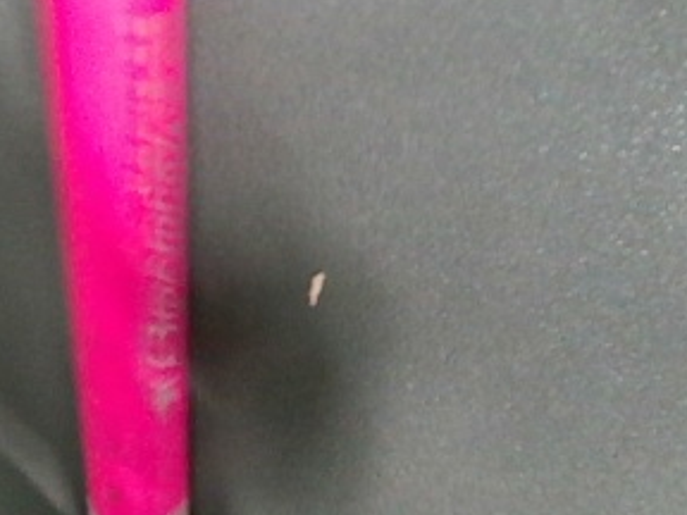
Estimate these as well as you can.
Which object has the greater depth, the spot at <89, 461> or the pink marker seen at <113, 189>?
The spot at <89, 461>.
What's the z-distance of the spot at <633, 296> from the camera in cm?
Around 12.9 centimeters.
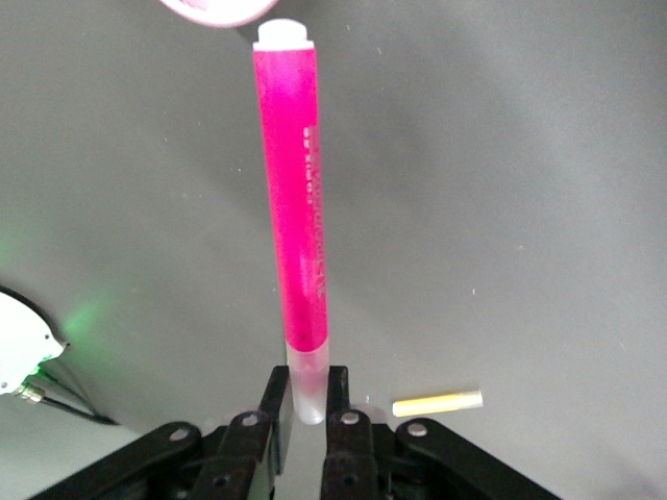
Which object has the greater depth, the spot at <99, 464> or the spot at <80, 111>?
The spot at <80, 111>.
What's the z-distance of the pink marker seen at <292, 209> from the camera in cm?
Around 9.7 centimeters.
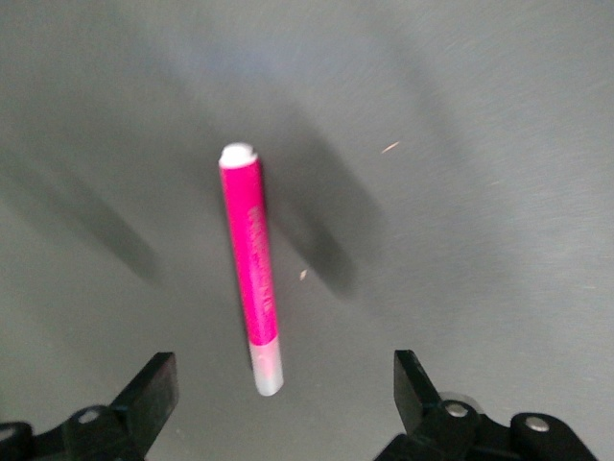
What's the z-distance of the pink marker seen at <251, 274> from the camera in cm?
Around 16.4 centimeters.
